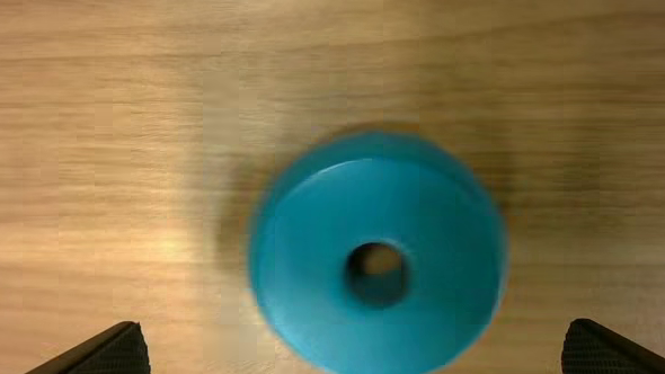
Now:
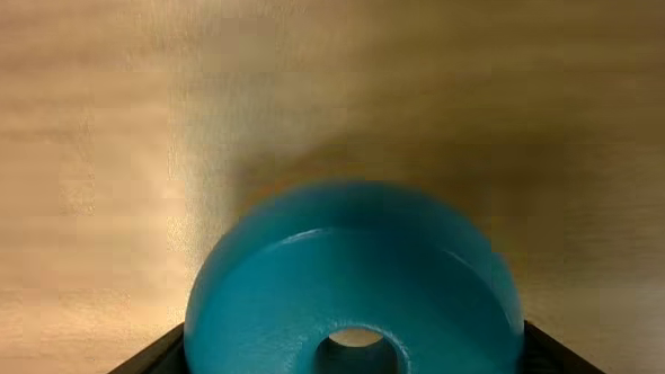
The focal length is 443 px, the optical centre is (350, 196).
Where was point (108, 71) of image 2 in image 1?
[218, 0]
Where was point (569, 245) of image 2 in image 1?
[652, 198]
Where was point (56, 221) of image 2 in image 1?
[154, 146]
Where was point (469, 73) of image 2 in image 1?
[565, 15]
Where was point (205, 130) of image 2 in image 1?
[303, 61]
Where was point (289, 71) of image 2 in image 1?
[389, 6]
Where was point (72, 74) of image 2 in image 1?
[184, 2]
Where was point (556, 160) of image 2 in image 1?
[645, 108]
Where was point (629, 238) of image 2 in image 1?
out of view
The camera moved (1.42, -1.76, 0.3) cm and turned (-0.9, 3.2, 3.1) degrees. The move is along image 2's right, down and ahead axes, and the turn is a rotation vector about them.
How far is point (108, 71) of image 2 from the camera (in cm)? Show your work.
In image 1: (218, 0)
Lens distortion: small
Without the rotation = (218, 0) rotated by (0.9, -3.2, -3.1) degrees = (179, -4)
Shift in y = -4 - 71 = -75 px
Pixels from centre = -4 - 196 = -200 px
Depth = (focal length * move down - pixels from centre * move ahead) / shift = (443 * (-1.76) - (-200) * 0.3) / (-75) = (-779.68 - (-60)) / (-75) = -719.68 / (-75) = 9.6 cm
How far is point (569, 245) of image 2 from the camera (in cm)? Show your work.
In image 1: (652, 198)
Lens distortion: small
Without the rotation = (652, 198) rotated by (0.9, -3.2, -3.1) degrees = (617, 176)
Shift in y = 176 - 245 = -69 px
Pixels from centre = 176 - 196 = -20 px
Depth = (focal length * move down - pixels from centre * move ahead) / shift = (443 * (-1.76) - (-20) * 0.3) / (-69) = (-779.68 - (-6)) / (-69) = -773.68 / (-69) = 11.2 cm
